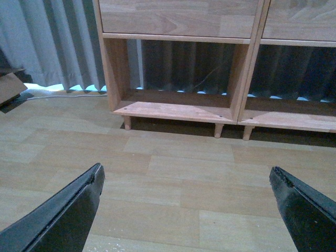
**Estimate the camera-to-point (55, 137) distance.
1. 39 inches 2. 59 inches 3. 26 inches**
1.

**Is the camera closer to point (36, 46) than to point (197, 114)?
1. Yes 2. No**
2.

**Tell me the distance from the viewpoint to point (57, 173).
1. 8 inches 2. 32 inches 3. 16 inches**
2.

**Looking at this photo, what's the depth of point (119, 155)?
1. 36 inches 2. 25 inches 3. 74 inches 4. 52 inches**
1.

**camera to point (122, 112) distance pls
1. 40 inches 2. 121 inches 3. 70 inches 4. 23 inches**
1.

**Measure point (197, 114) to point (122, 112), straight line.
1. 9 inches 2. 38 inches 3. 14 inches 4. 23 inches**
3.

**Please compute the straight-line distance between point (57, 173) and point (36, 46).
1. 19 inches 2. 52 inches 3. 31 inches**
3.

